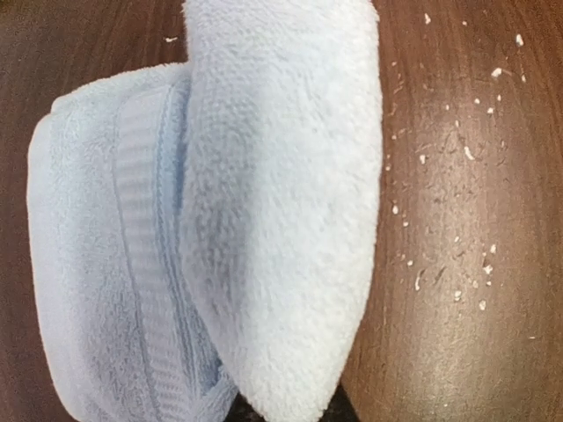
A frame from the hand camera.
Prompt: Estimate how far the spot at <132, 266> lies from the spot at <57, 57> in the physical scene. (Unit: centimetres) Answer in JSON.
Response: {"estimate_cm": 16.2}

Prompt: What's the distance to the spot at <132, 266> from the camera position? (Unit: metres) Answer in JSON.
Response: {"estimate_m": 0.094}

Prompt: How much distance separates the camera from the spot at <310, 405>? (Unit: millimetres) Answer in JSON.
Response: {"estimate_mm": 64}

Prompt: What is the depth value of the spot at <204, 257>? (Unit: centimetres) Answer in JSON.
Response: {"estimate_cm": 7.0}

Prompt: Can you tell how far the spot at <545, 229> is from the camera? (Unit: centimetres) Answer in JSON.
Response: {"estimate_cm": 9.7}

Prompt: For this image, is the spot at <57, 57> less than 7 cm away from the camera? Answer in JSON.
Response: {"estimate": false}

